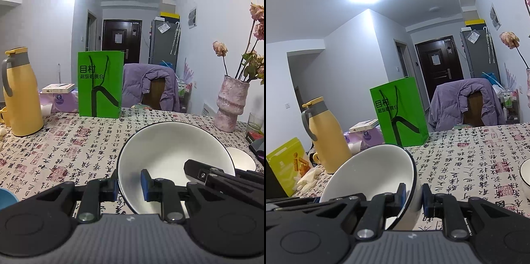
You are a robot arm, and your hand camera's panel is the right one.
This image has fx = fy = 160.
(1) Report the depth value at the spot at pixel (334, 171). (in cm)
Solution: Maybe 62.8 centimetres.
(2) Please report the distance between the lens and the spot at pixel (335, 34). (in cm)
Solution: Around 293.1 centimetres.
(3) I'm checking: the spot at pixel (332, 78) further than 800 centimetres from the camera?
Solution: no
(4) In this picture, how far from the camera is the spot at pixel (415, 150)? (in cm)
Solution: The depth is 60.9 centimetres.
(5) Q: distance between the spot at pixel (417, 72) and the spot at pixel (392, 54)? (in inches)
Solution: They're about 57.1 inches apart.
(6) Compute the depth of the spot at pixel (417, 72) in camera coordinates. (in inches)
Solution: Its depth is about 176.8 inches.
